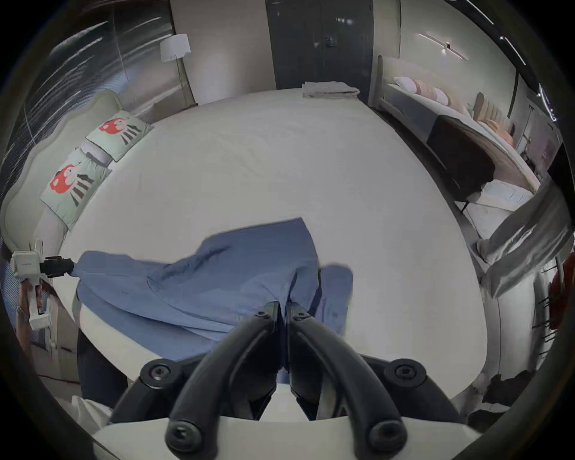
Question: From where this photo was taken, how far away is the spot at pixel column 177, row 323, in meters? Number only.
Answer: 0.18

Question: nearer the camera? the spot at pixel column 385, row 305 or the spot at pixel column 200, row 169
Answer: spot at pixel column 385, row 305

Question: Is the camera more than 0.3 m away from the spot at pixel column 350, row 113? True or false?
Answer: true

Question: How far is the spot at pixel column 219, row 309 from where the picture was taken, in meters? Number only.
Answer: 0.19

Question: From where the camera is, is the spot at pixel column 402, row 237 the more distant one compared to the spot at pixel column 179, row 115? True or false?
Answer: false

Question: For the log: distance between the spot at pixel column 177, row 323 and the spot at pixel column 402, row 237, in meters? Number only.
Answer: 0.37

